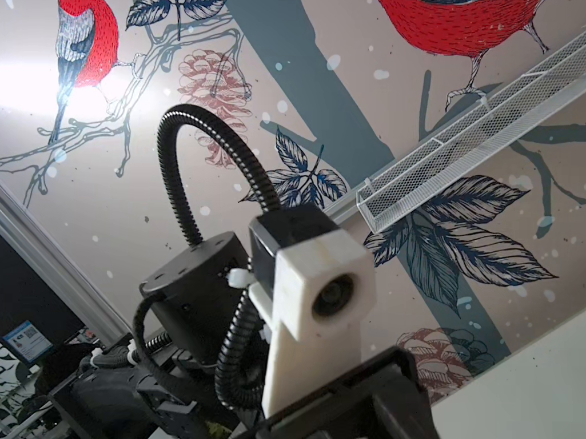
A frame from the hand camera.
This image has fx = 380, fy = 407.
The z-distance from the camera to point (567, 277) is 24 inches.
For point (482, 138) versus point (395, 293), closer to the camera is point (482, 138).
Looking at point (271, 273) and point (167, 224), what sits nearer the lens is point (271, 273).
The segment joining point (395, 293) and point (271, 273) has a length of 23 inches.
